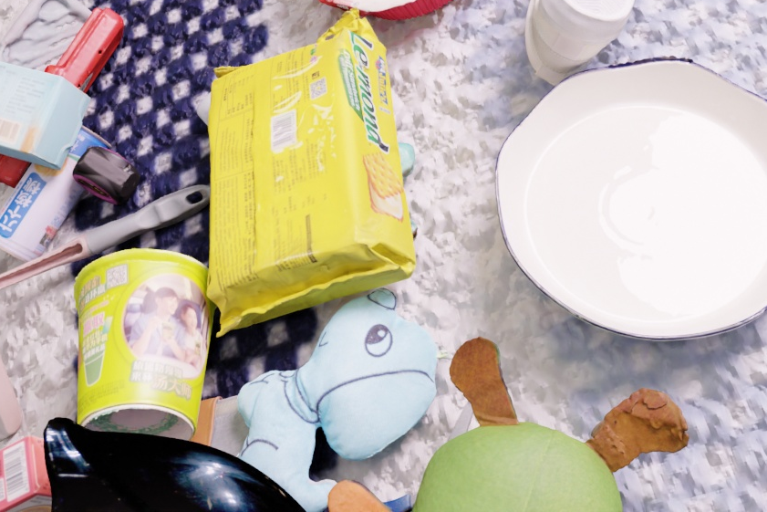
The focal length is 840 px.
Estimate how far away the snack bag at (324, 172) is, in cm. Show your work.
Edge pixels: (345, 12), (345, 297)
Real size ~ 22.3 cm
Size in pixels = 297 - 12 = 285 px
Depth = focal length * real size / size in pixels = 840 * 22.3 / 285 = 65.7 cm
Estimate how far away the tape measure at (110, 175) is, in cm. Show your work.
Edge pixels: (80, 156), (134, 192)
Real size ~ 5.9 cm
Size in pixels = sqrt((134 - 80)**2 + (192 - 156)**2) = 65 px
Depth = focal length * real size / size in pixels = 840 * 5.9 / 65 = 76.2 cm
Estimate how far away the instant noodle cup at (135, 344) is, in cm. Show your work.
Edge pixels: (142, 249), (142, 433)
Real size ~ 13.6 cm
Size in pixels = 433 - 249 = 184 px
Depth = focal length * real size / size in pixels = 840 * 13.6 / 184 = 62.1 cm
